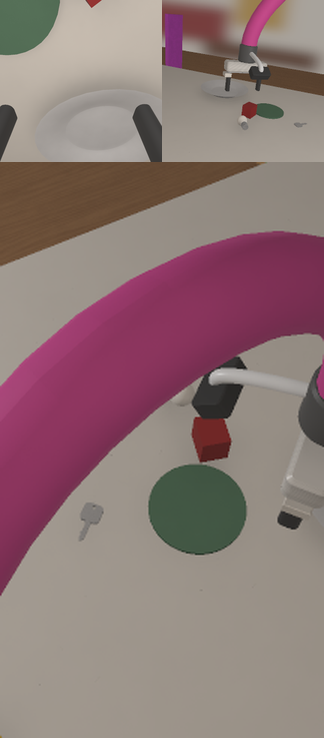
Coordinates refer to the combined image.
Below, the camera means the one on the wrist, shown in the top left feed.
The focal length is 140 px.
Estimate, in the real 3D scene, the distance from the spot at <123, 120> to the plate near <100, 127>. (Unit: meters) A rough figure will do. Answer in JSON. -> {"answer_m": 0.03}
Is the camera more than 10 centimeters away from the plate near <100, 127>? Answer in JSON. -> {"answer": true}
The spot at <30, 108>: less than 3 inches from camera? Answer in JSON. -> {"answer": false}
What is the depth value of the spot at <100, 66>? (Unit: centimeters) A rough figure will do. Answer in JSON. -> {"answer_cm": 15}
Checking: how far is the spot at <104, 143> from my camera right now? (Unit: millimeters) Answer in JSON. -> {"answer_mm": 224}
